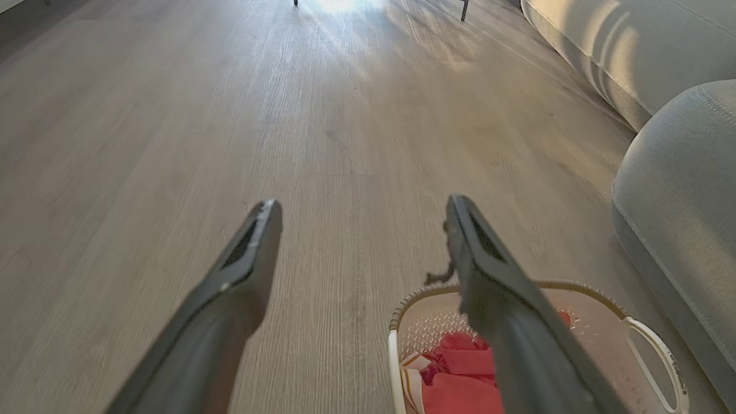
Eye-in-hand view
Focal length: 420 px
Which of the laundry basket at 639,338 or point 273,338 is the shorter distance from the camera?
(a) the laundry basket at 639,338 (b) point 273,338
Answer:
(a) the laundry basket at 639,338
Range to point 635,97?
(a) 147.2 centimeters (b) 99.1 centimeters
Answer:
(b) 99.1 centimeters
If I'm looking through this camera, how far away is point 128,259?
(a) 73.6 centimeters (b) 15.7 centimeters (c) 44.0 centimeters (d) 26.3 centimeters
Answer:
(a) 73.6 centimeters
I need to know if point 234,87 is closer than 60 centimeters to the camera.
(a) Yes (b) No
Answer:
(b) No
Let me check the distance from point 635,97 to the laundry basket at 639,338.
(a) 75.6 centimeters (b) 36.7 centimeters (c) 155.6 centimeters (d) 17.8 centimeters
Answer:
(a) 75.6 centimeters
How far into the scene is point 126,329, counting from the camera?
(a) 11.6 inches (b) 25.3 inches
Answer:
(b) 25.3 inches
